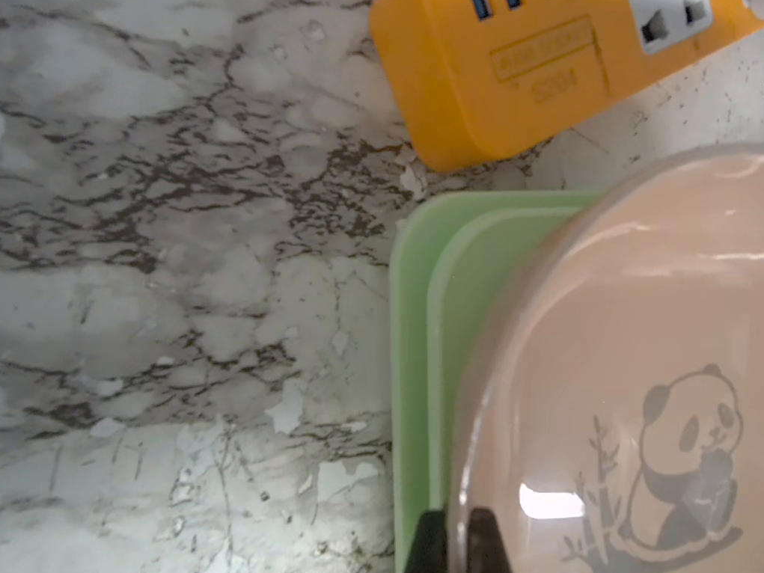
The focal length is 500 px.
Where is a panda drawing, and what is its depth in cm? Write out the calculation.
Pixel: (684, 490)
Edges: (667, 561), (706, 366)
Size in the image = √((706 − 667)² + (561 − 366)²) = 199 px
Real size ≈ 5.1 cm
Distance = focal length × real size ÷ size in the image = 500 × 5.1 ÷ 199 = 12.8 cm
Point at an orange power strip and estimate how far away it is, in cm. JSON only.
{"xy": [544, 10], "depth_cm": 12.4}
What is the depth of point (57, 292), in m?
0.105
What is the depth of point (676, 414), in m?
0.134
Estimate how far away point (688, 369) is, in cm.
13.3
